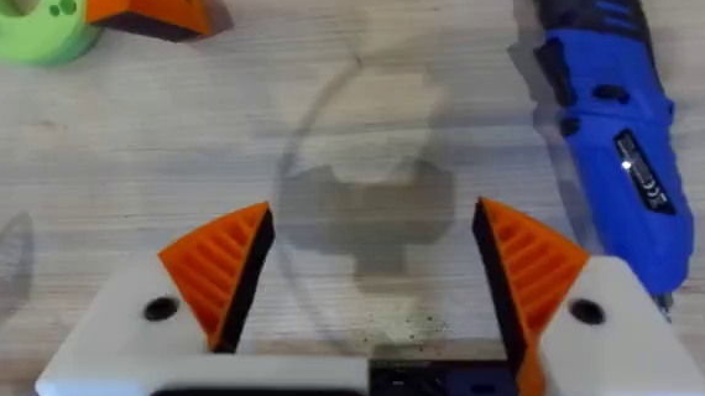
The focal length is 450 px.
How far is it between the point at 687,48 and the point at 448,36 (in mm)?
133

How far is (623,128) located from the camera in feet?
0.734

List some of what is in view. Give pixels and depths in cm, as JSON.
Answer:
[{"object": "screwdriver", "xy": [612, 77], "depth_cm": 22.1}]

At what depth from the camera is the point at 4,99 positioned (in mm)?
291

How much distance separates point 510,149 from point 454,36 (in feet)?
0.243

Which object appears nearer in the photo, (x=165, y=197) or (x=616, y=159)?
(x=616, y=159)

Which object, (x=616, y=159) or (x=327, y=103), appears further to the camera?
(x=327, y=103)

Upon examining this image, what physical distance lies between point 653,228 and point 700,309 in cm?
9.8

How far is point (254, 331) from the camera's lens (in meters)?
0.314

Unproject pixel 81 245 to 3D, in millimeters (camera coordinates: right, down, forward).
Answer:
(-184, 32, 310)

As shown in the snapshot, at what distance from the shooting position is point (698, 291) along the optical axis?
28.0 centimetres

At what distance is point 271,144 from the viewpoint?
0.927 feet

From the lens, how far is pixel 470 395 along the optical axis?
11.41 inches

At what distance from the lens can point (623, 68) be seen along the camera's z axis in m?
0.220

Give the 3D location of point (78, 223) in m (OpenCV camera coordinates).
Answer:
(-0.184, 0.017, 0.307)

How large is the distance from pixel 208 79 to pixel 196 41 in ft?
0.076

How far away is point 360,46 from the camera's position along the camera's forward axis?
0.868ft

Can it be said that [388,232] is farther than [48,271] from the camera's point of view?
No
